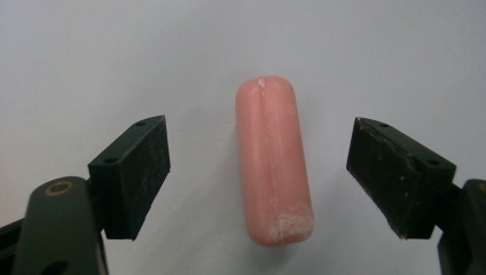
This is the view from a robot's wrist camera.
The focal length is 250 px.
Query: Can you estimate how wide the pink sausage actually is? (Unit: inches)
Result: roughly 1.1 inches
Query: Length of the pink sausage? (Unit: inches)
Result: 2.9 inches or so.
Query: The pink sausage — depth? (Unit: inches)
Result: It's 4.2 inches away.
